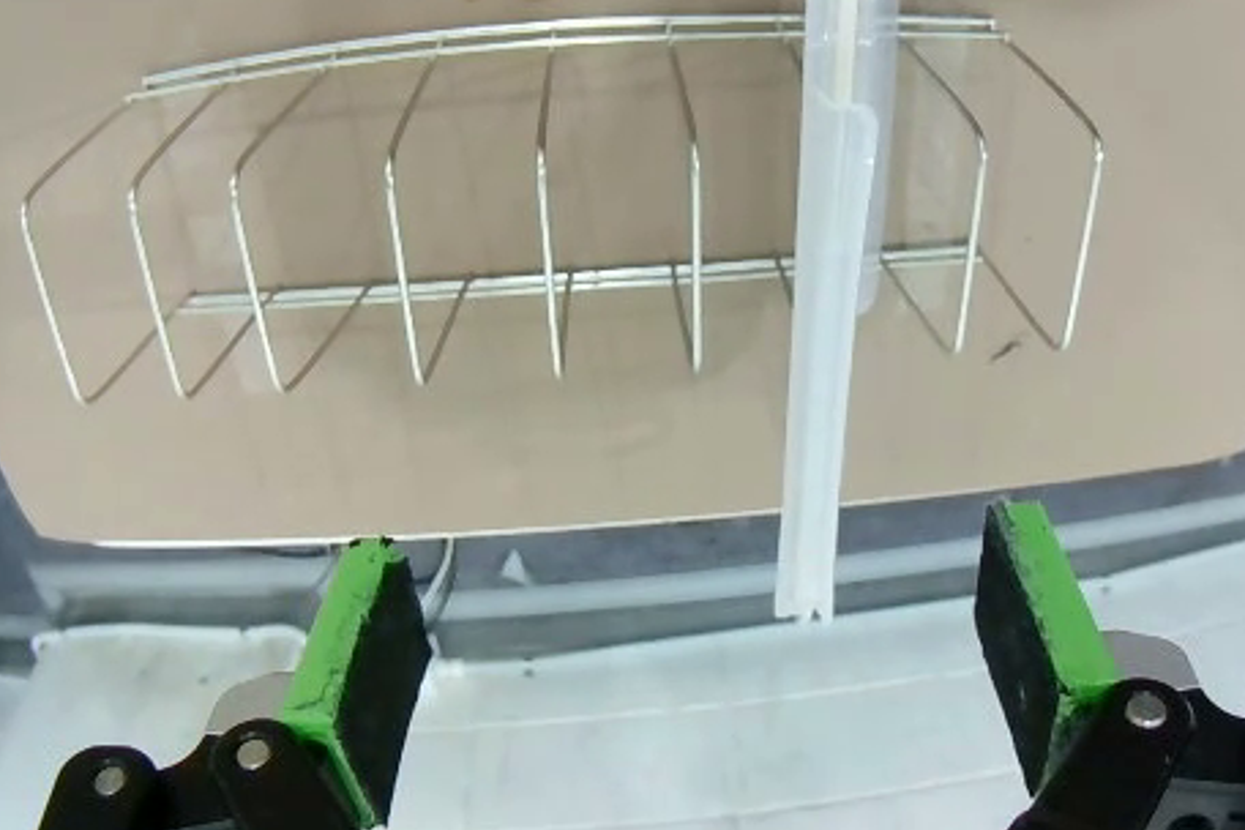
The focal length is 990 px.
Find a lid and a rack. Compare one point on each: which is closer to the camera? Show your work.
Lid: pixel (834, 225), depth ≈ 19.1 cm
Rack: pixel (555, 214), depth ≈ 34.3 cm
Comparison: 19.1 < 34.3
Answer: lid
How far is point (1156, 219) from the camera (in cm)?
35.9
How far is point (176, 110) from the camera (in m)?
0.311
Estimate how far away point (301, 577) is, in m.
1.642
